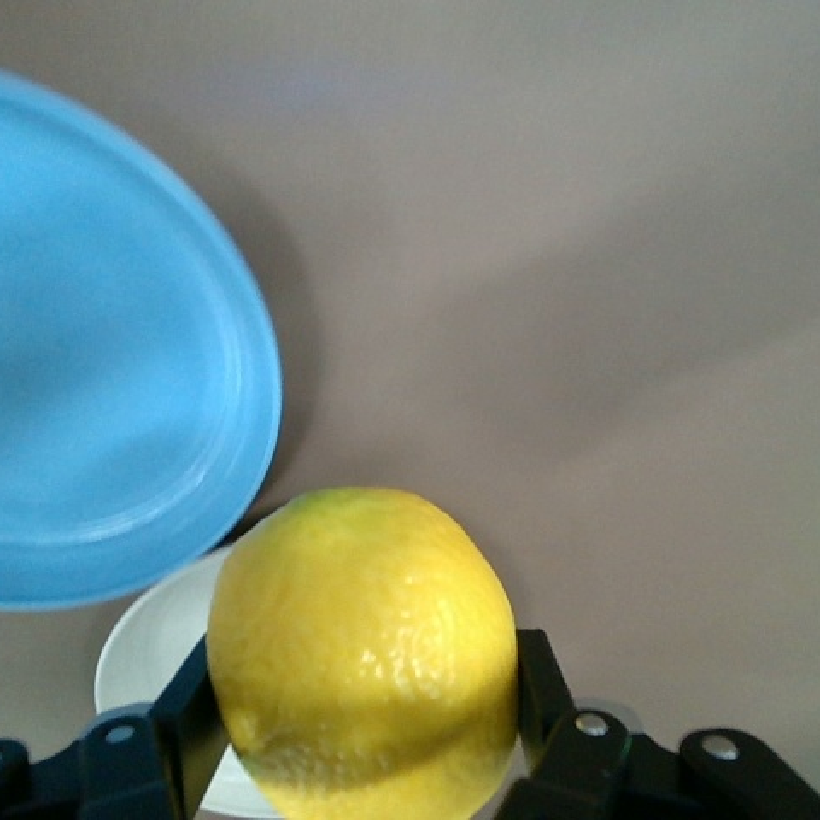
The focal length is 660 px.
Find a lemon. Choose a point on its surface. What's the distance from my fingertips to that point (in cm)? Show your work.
Where the fingertips would meet: at (375, 653), depth ≈ 16.4 cm
Lemon: at (364, 648), depth ≈ 12.2 cm
Ahead = object depth - fingertip depth = 12.2 - 16.4 = -4.2 cm
Right of the fingertips ≈ 0.1 cm
Down from the fingertips ≈ -1.6 cm
Distance = sqrt(ahead^2 + right^2 + down^2) = sqrt((-4.2)^2 + 0.1^2 + (-1.6)^2) = 4.5 cm
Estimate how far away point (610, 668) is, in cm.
37.2
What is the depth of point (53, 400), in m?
0.251
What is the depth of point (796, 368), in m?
0.286
